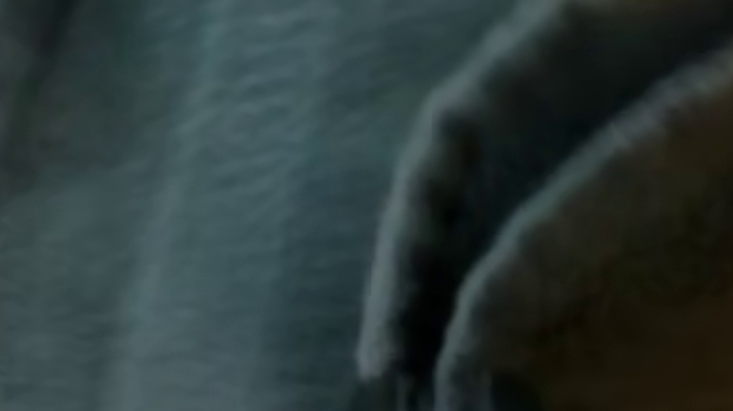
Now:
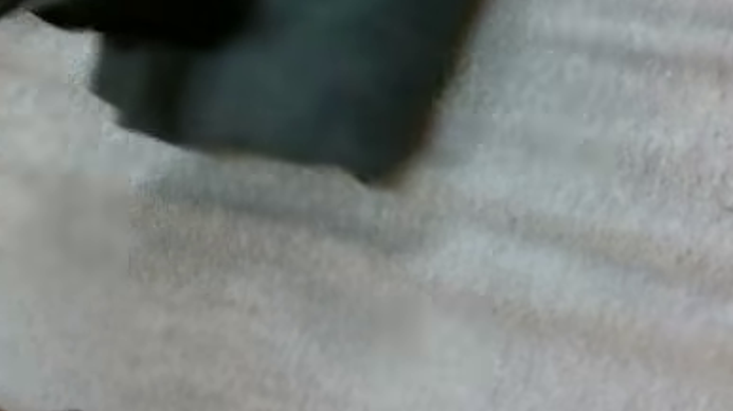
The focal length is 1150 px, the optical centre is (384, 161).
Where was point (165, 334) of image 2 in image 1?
out of view
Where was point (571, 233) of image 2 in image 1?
out of view
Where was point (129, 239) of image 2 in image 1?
out of view
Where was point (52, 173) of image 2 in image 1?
out of view
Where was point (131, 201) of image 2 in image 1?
out of view
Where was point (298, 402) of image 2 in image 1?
out of view
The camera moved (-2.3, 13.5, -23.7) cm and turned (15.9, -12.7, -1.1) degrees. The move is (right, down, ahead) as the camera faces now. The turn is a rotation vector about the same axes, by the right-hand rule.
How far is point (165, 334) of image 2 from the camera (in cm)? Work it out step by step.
Same point in image 1: out of view, so can't triangulate
Depth: about 49.1 cm
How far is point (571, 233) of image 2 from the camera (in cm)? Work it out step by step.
Same point in image 1: out of view, so can't triangulate
Depth: about 42.0 cm
